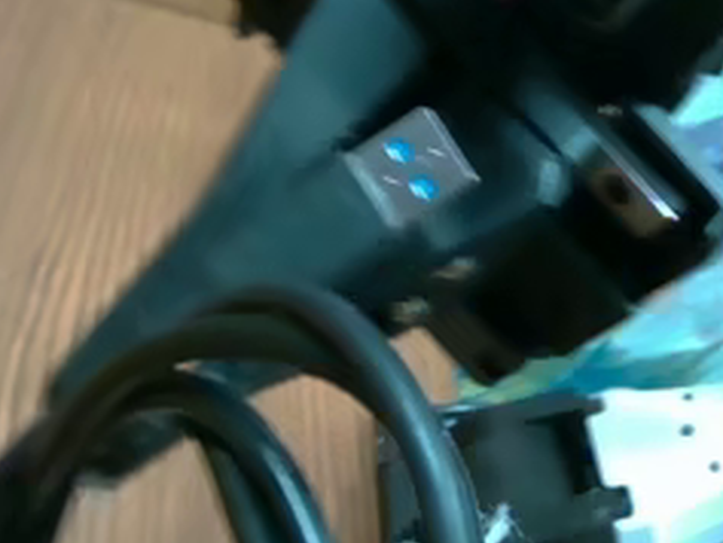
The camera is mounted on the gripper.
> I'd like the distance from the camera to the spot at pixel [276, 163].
151 millimeters
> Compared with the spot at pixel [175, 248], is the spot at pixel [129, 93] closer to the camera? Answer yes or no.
no
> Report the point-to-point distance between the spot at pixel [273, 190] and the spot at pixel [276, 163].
4 millimeters
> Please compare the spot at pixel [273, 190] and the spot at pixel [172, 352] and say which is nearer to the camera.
the spot at pixel [172, 352]
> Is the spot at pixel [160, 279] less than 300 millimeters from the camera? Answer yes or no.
yes
